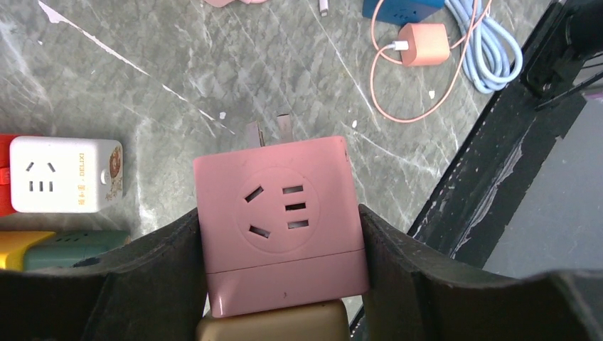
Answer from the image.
- Hey, how wide's the pink cube plug, in meters? Just the number.
= 0.057
- ok so the grey tabletop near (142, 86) and the pink cube plug, which one is further away from the camera in this shot
= grey tabletop
- Measure the peach charger near (425, 44) to the white socket block near (65, 174), straight line. Answer in meters. Just the number.
= 0.349
